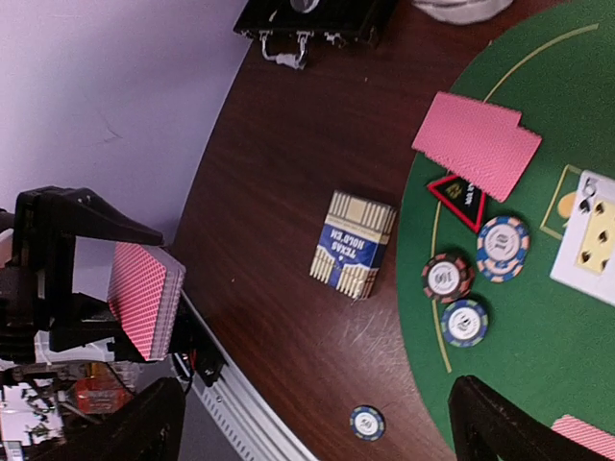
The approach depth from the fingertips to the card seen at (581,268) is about 0.097 meters.
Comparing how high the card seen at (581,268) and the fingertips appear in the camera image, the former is higher.
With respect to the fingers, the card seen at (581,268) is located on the right.
